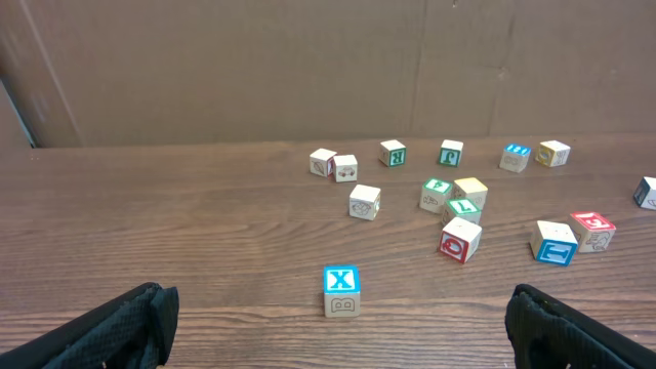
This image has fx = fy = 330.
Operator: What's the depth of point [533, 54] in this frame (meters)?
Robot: 0.550 m.
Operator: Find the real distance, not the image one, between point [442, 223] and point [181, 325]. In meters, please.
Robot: 0.289 m.
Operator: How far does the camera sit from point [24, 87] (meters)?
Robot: 0.575 m.
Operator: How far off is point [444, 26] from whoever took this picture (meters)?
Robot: 0.525 m.
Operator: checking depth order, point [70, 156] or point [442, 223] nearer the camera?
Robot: Point [442, 223].
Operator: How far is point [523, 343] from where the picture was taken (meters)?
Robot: 0.086 m.
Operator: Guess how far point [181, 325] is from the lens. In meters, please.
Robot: 0.279 m.
